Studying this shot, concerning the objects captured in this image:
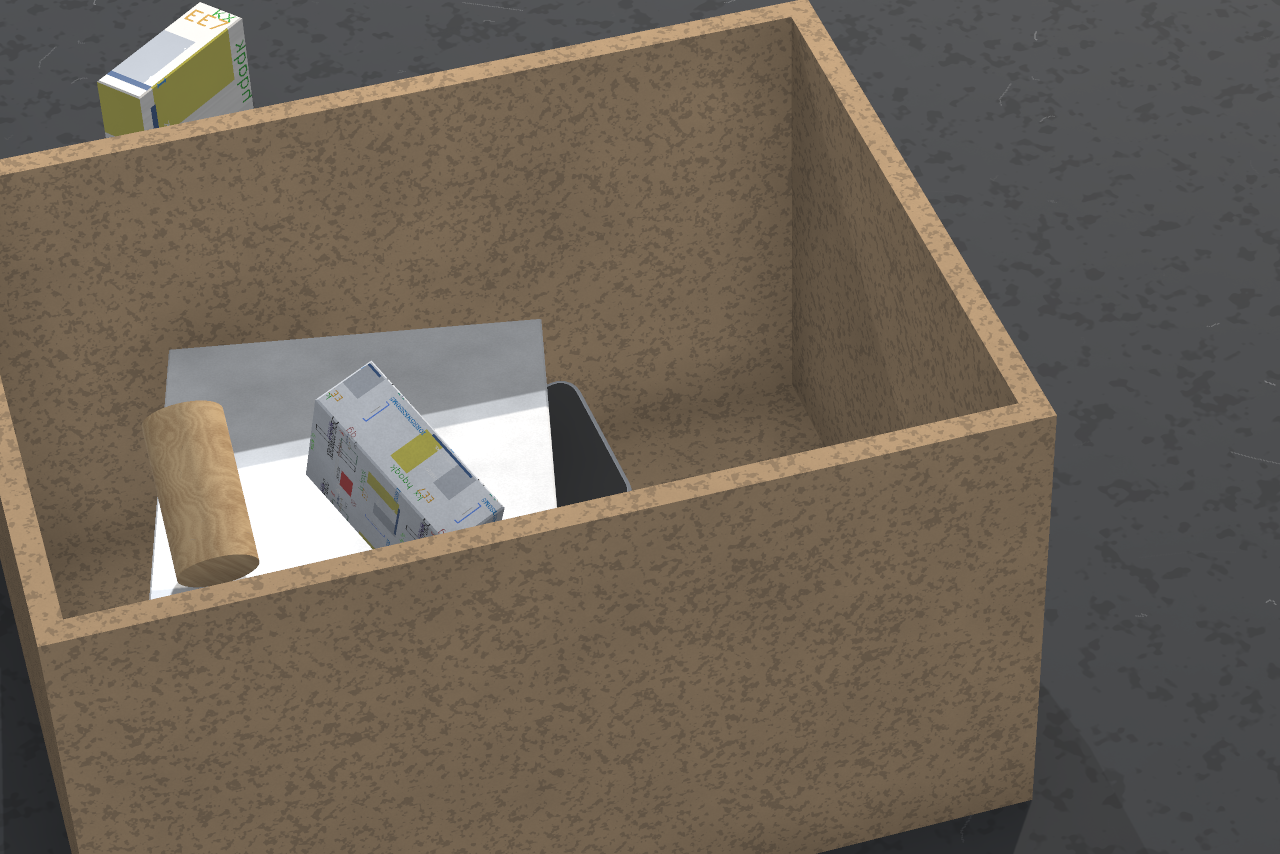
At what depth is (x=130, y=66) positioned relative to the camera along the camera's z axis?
1827 mm

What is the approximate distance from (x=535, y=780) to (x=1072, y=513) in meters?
0.353

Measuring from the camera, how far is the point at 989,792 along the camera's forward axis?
4.961 feet

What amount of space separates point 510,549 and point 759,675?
140mm

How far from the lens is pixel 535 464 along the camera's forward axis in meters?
1.486

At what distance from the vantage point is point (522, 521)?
4.402 feet

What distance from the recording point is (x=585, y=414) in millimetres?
1615

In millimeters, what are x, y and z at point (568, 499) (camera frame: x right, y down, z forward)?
(-32, 33, 1595)

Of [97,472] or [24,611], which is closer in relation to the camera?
[24,611]

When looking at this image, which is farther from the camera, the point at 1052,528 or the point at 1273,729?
the point at 1052,528

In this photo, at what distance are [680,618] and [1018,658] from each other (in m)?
0.160

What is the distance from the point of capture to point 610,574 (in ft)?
4.468

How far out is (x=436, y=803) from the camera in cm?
141.5

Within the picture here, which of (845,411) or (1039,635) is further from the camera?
(845,411)

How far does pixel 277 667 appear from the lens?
4.400 ft

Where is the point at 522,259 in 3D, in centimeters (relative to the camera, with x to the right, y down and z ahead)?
(-5.4, -7.7, 162.8)

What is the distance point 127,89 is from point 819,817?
1.887ft

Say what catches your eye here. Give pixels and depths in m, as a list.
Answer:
- cylinder (200, 494): 1.406 m
